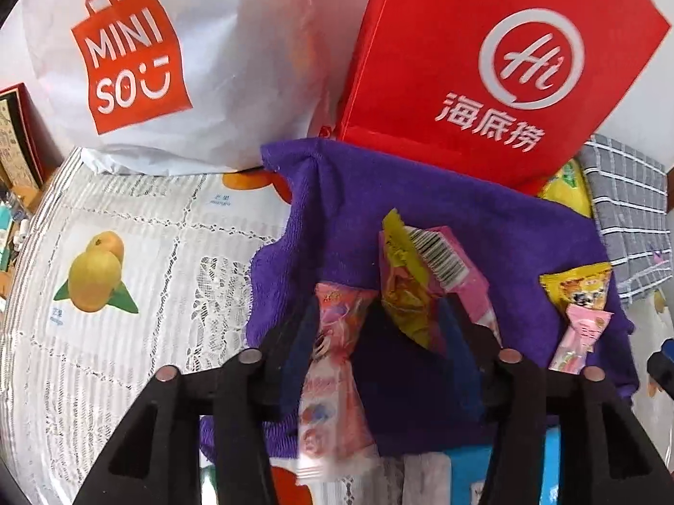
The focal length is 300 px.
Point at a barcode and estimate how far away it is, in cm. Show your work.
Position in the image: (431, 245)
Opposite edges: (422, 229), (458, 283)
Apparent span = √((458 − 422)² + (283 − 229)²) = 65 px
Physical span ≈ 3.2 cm
Depth = focal length × physical span ÷ apparent span = 300 × 3.2 ÷ 65 = 14.8 cm
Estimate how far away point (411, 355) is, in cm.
17.7
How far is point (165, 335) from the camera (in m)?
0.14
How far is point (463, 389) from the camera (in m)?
0.08
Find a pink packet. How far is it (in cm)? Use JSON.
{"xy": [586, 323], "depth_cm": 19.4}
